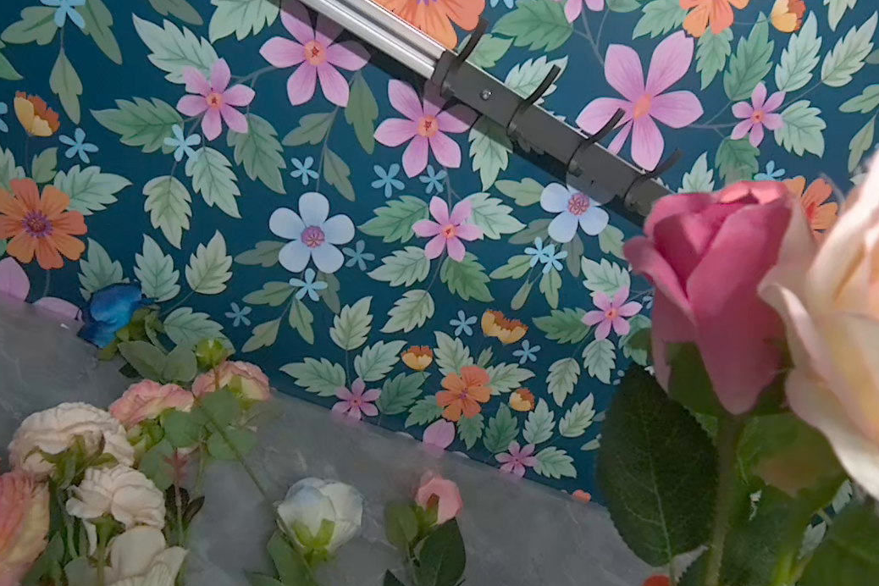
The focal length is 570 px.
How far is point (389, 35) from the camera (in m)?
0.520
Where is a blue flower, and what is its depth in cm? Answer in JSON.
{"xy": [112, 310], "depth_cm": 54.1}
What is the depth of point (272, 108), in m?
0.552
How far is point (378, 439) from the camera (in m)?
0.694
